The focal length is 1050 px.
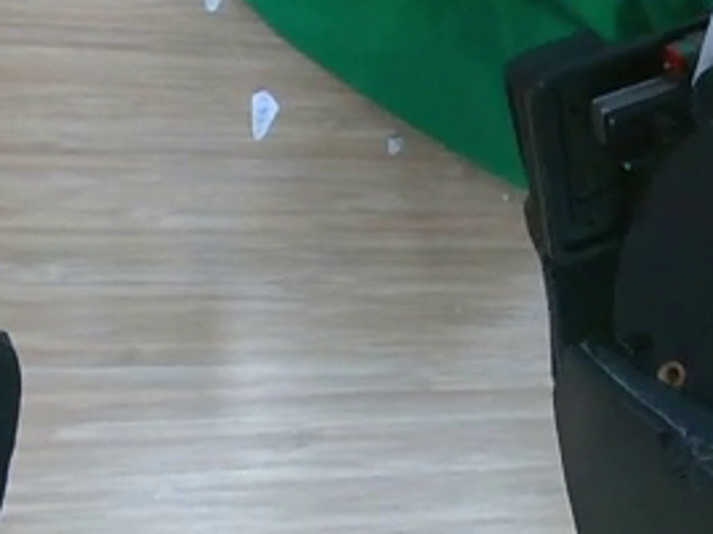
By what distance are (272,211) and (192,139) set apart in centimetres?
3.5

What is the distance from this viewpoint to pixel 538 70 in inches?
8.89

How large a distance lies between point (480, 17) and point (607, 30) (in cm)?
4.3

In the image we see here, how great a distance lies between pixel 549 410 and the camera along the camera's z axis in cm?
37.5

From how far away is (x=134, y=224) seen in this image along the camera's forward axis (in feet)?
1.10

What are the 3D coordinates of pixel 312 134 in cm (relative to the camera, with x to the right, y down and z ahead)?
(-1.5, -4.5, 35.1)

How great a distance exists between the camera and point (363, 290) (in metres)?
0.36

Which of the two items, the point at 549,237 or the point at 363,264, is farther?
the point at 363,264

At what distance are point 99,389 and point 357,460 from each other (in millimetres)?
90

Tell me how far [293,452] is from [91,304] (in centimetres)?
8.3

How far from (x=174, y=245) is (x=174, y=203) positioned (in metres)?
0.01

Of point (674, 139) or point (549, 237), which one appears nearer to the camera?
point (674, 139)

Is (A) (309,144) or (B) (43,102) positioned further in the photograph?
(A) (309,144)

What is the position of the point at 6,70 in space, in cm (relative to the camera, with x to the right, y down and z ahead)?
(-11.0, -6.2, 32.3)

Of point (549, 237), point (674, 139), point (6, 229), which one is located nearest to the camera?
point (674, 139)

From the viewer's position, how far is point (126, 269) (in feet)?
1.09

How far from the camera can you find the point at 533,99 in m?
0.23

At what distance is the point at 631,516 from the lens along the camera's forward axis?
122 millimetres

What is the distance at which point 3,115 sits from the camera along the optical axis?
12.72 inches

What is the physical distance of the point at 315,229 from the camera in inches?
13.83

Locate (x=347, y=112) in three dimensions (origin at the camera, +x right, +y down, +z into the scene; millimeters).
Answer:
(-3, -52, 355)

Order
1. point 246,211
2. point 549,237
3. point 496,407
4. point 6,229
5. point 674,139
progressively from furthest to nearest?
point 496,407 > point 246,211 > point 6,229 > point 549,237 > point 674,139

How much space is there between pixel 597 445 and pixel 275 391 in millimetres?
221
